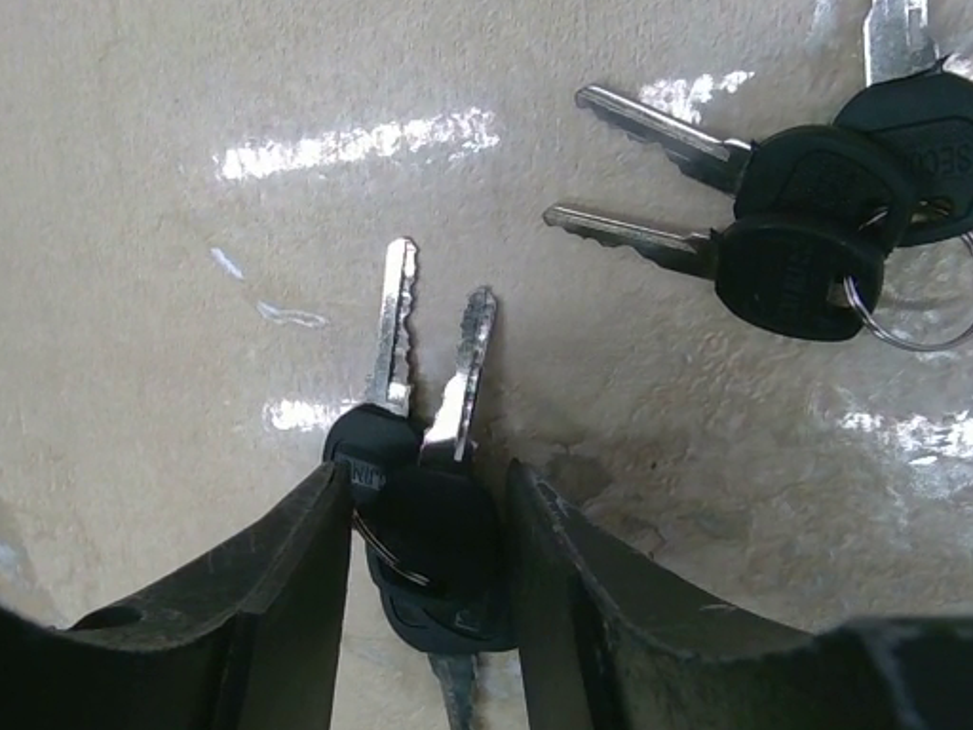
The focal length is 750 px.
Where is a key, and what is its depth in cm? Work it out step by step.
Pixel: (829, 172)
Edge pixels: (628, 133), (916, 203)
Apparent size = √((916 - 628)² + (203 - 133)²) = 296 px
True size ≈ 4.4 cm
Distance from the camera = focal length · true size / apparent size = 750 · 4.4 / 296 = 11.1 cm
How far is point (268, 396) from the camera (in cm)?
17.2
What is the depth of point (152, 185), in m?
0.17
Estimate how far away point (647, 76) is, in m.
0.12
